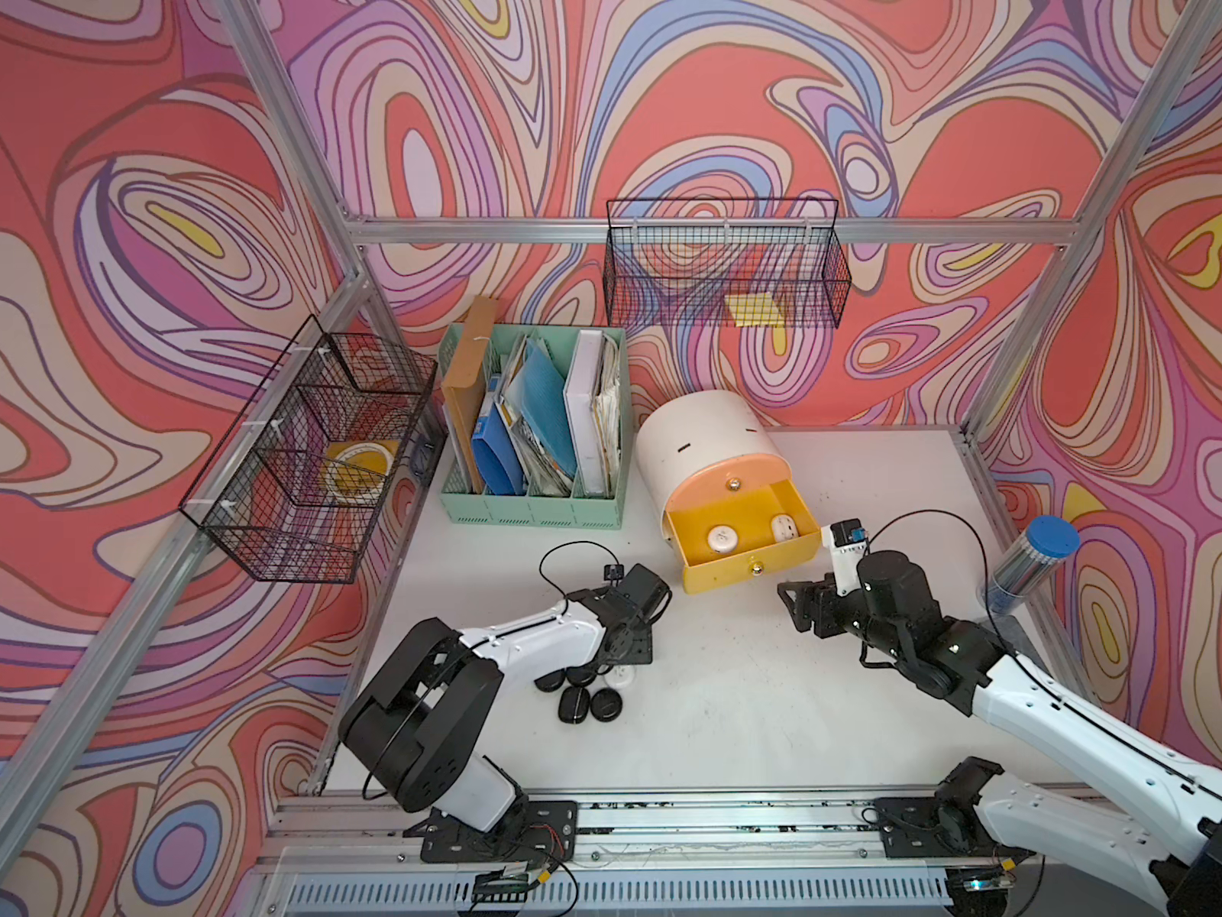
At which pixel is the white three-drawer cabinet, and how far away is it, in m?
(678, 435), 0.926 m
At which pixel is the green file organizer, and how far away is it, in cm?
(611, 512), 101.7 cm
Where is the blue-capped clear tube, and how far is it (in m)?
(1045, 542), 0.811 m
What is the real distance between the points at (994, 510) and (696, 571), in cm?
68.7
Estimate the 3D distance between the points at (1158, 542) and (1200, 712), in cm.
22.2
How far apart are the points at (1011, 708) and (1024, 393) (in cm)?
78.2
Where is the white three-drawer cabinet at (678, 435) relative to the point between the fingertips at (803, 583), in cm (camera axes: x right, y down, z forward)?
-18.1, -22.4, 11.7
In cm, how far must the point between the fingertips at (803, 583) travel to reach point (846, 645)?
12.3
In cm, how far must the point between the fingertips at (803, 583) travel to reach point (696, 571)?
15.7
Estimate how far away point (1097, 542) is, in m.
0.898
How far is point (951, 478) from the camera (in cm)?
115.3
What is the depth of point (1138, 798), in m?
0.444
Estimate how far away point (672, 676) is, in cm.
88.8
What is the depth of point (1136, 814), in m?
0.450
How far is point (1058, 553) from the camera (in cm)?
80.7
